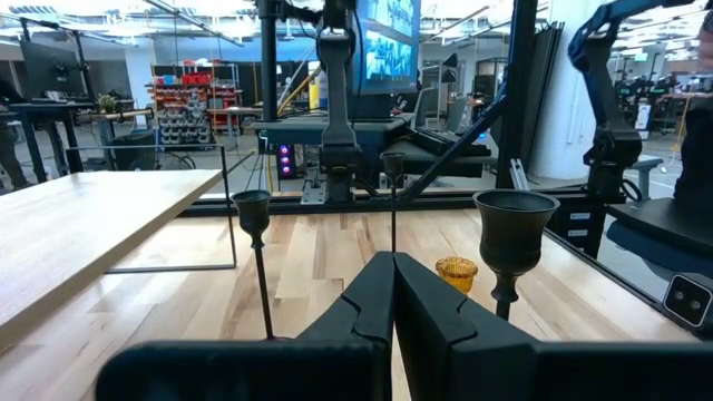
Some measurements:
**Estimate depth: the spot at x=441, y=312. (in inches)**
The camera is 2.7 inches from the spot at x=441, y=312.

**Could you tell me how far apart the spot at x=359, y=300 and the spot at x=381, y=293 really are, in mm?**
Roughly 6 millimetres in a straight line.

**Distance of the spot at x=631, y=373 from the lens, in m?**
About 0.035 metres.

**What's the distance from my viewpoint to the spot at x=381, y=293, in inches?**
Close to 3.0 inches.

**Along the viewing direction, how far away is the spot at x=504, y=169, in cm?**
Somewhere near 79.4 centimetres.

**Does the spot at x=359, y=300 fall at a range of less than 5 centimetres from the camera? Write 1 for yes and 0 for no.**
0

